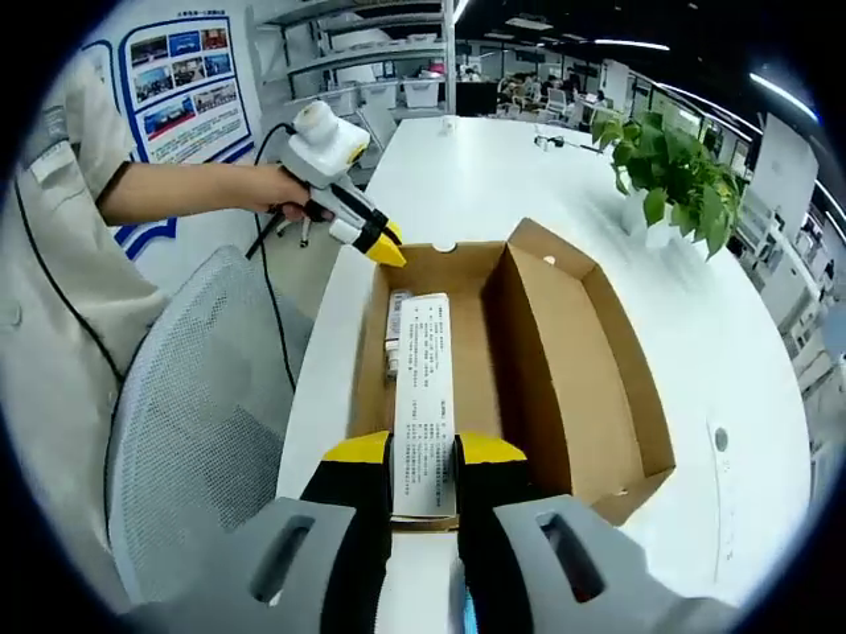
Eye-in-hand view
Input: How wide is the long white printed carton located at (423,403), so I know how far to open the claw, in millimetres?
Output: Side to side, the width of the long white printed carton located at (423,403) is about 26 millimetres.
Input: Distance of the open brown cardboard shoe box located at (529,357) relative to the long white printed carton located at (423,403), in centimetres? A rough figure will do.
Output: The segment joining the long white printed carton located at (423,403) and the open brown cardboard shoe box located at (529,357) has a length of 16 centimetres.
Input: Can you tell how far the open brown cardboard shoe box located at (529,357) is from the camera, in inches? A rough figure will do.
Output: Relative to the camera, the open brown cardboard shoe box located at (529,357) sits at a depth of 10 inches.
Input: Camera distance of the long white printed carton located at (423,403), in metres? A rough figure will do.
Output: Seen from the camera, the long white printed carton located at (423,403) lies at a depth of 0.12 metres.
